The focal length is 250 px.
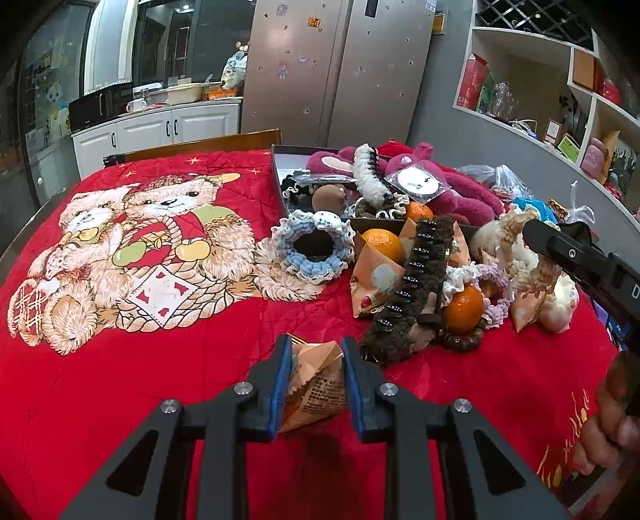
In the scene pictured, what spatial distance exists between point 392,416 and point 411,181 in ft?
0.878

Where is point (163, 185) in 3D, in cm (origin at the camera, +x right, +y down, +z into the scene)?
(-21.3, -12.7, 28.2)

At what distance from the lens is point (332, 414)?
10.5 centimetres

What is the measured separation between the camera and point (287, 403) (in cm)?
9.8

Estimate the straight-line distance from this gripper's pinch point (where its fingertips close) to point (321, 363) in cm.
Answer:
3.4

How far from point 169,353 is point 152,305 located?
4.4 centimetres

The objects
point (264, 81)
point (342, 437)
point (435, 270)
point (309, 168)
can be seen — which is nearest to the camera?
point (342, 437)

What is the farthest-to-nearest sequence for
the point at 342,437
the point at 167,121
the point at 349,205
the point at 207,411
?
the point at 167,121, the point at 349,205, the point at 342,437, the point at 207,411

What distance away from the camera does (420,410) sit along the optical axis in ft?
0.210

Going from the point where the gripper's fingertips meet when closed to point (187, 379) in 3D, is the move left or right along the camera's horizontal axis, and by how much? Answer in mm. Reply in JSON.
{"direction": "left", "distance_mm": 74}

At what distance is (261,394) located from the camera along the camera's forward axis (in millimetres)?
78

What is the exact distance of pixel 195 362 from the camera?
0.424 ft

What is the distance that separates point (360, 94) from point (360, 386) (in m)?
1.311

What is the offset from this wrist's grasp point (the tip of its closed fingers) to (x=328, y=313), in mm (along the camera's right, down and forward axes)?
(10, -8, 43)

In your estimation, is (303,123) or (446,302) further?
(303,123)

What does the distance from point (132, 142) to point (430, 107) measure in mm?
1850

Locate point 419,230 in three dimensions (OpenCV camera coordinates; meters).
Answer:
(0.079, -0.034, 0.172)

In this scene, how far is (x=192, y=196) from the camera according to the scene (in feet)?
0.880

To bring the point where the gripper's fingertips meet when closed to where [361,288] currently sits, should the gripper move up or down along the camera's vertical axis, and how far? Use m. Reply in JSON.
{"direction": "up", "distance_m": 0.026}

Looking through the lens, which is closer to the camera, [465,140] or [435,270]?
[435,270]

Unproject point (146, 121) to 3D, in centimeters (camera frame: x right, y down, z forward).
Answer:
(-108.8, -100.0, 107.0)

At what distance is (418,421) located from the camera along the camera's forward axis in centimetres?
5.9

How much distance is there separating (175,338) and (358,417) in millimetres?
124

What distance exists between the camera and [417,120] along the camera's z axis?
1106 mm

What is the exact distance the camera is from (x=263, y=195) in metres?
0.287

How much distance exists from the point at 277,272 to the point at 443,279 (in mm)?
127
